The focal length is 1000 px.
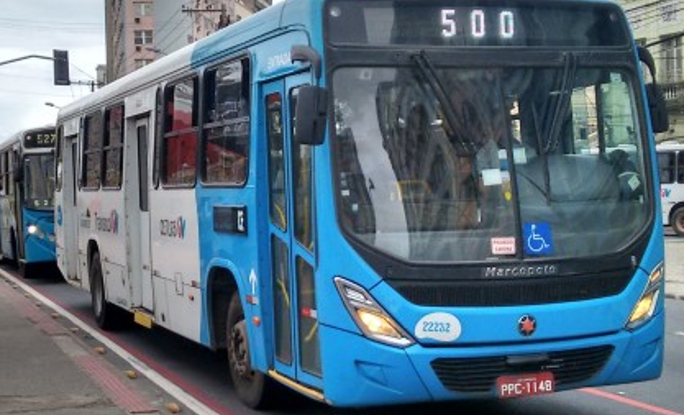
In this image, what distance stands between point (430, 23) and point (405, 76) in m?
0.43

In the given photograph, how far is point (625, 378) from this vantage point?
6571 millimetres

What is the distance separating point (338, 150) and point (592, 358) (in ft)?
6.97

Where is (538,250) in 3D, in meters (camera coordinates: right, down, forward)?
(1.25, 0.27, 6.34)

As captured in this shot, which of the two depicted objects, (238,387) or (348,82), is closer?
(348,82)

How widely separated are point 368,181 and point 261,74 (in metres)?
1.64

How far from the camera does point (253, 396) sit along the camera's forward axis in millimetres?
8240

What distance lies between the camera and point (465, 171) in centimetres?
638

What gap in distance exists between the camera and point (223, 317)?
8796 mm

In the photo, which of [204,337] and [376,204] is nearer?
[376,204]

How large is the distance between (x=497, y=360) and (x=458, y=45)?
6.78 feet

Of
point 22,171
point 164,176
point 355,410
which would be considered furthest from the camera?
point 22,171

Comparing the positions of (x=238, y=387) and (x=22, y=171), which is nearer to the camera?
(x=238, y=387)

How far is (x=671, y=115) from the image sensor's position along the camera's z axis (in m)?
39.9

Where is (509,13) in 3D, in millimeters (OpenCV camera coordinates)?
(1137, -1315, 6762)

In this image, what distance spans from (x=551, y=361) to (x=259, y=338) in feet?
7.63

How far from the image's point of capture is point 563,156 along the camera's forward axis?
659cm

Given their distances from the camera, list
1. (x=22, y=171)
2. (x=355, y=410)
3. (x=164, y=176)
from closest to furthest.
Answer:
(x=355, y=410), (x=164, y=176), (x=22, y=171)

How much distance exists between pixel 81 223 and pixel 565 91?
9.16 m

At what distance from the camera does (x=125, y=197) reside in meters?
11.5

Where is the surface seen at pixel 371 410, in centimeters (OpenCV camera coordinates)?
(25, 169, 834)

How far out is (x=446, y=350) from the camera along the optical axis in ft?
20.0

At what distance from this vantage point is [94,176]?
522 inches
